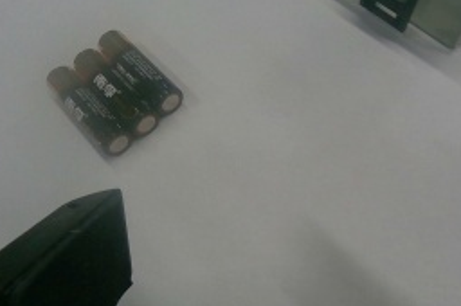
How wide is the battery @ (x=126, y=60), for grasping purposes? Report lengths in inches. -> About 0.5 in
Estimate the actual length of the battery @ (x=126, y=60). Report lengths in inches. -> About 2.0 in
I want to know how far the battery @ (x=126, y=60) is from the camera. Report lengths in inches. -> About 6.9 in
